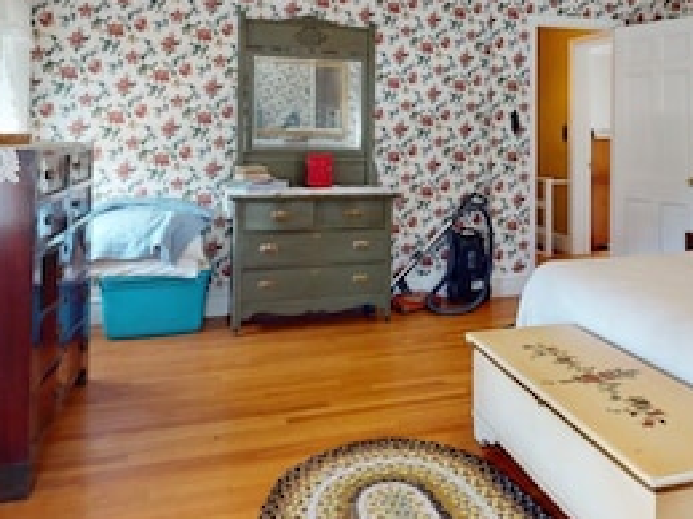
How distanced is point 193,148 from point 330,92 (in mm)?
973

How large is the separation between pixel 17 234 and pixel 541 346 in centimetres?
172

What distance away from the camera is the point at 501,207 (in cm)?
478

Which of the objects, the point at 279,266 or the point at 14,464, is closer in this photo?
the point at 14,464

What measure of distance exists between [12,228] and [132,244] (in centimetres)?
183

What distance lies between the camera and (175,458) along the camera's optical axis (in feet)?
8.13

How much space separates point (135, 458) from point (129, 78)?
8.35 feet

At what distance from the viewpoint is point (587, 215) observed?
604 cm

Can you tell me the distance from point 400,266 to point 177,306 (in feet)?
5.09

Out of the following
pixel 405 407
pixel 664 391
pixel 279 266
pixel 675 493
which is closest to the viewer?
pixel 675 493

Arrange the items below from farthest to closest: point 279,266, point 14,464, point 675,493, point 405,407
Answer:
point 279,266, point 405,407, point 14,464, point 675,493

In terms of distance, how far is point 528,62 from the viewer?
460 centimetres

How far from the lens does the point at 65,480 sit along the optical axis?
2.37 metres

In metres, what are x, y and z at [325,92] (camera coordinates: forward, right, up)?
(4.39, -0.12, 1.16)

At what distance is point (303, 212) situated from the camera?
4.02m

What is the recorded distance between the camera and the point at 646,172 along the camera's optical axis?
174 inches

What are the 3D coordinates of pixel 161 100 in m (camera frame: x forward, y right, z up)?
(4.21, -1.14, 1.03)

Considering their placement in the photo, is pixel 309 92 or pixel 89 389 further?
pixel 309 92

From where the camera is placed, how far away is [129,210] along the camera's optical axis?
13.1 ft

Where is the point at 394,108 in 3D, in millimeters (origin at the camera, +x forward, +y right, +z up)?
(4492, 370, 1089)

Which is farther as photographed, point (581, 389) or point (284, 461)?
point (284, 461)

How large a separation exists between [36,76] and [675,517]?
13.3ft

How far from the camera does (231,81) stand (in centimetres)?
427
